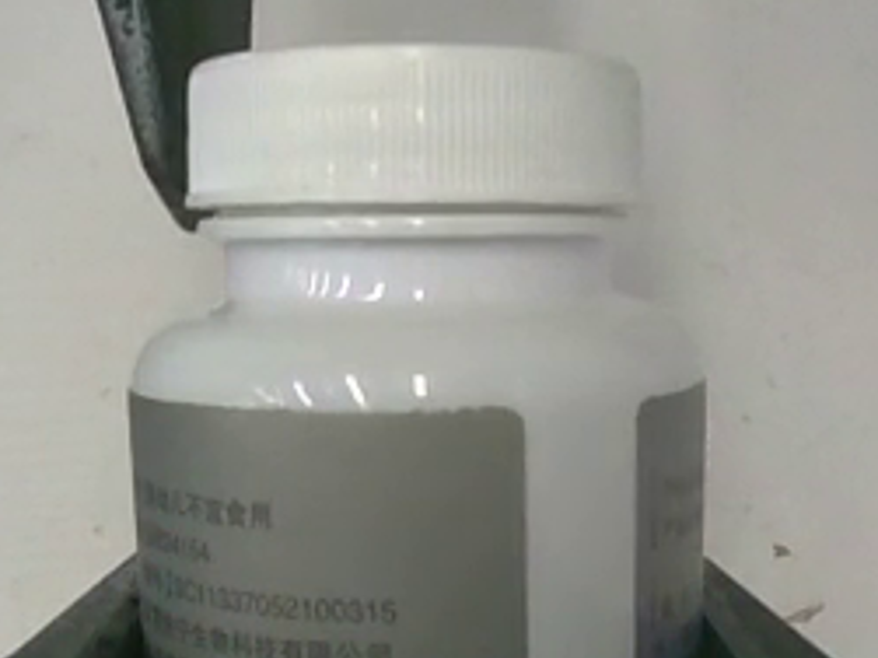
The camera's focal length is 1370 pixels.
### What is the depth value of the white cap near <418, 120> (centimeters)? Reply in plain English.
The range from the camera to the white cap near <418, 120> is 10 centimeters.

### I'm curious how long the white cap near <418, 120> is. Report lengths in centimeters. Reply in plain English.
The physical length of the white cap near <418, 120> comes to roughly 4 centimeters.

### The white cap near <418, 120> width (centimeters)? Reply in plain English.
The span of the white cap near <418, 120> from edge to edge is 1 centimeter.

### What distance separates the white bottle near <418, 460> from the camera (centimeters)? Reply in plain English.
The white bottle near <418, 460> appears at a camera distance of 10 centimeters.

